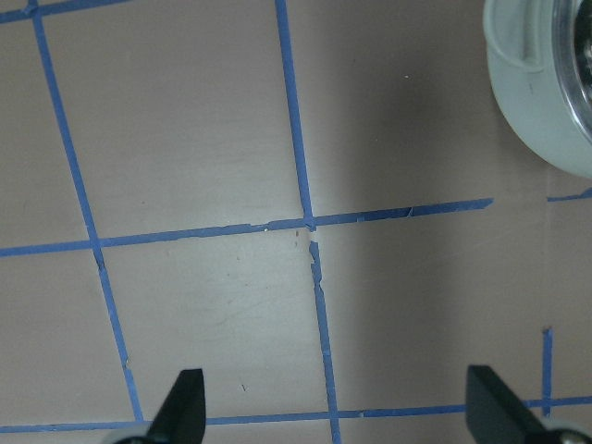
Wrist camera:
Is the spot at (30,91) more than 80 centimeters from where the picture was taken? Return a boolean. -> false
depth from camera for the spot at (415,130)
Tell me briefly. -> That's 41.8 centimeters.
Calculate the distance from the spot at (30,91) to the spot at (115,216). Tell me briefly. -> Roughly 15.2 centimeters in a straight line.
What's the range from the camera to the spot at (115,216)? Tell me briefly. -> That's 46.6 centimeters.
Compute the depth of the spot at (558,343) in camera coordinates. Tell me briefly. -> Approximately 46.3 centimeters.
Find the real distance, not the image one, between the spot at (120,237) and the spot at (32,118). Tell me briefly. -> Just about 15.1 centimeters.
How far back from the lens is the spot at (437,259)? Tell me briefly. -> I'd say 44.9 centimeters.
